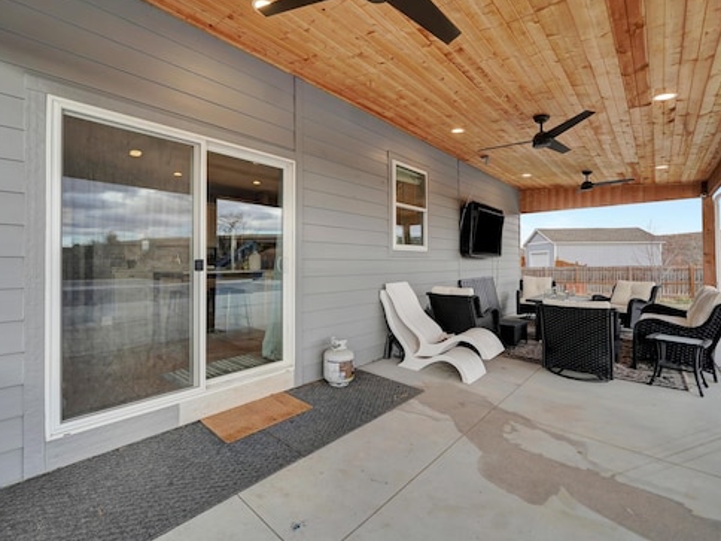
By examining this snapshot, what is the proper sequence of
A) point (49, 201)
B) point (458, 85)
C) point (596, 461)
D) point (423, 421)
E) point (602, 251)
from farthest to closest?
1. point (602, 251)
2. point (458, 85)
3. point (423, 421)
4. point (596, 461)
5. point (49, 201)

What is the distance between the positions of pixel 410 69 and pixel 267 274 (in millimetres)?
2433

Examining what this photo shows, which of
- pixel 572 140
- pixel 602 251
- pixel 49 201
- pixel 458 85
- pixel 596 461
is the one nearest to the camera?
pixel 49 201

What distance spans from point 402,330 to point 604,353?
217cm

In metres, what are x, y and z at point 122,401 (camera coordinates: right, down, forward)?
(-1.69, 0.92, 2.41)

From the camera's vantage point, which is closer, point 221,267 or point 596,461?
point 596,461

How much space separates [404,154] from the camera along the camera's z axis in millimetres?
5157

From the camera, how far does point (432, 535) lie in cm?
175

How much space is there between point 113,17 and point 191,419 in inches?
117

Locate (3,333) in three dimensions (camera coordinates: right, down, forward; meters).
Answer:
(-2.04, 0.35, 1.88)

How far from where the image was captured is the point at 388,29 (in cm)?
278

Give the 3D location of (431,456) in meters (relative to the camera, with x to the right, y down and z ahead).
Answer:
(0.46, 1.24, 2.44)

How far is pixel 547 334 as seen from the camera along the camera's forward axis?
4.44 m

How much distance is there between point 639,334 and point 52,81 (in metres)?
6.23

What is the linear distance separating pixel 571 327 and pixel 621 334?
303 centimetres

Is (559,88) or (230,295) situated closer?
(230,295)

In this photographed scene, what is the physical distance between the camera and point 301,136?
3591 mm

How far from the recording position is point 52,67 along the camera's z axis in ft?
6.65

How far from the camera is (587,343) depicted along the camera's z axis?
164 inches

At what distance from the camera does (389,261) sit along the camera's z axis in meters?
4.88

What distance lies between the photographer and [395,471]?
2255mm

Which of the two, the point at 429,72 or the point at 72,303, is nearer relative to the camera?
the point at 72,303

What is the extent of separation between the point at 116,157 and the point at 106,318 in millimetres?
1129
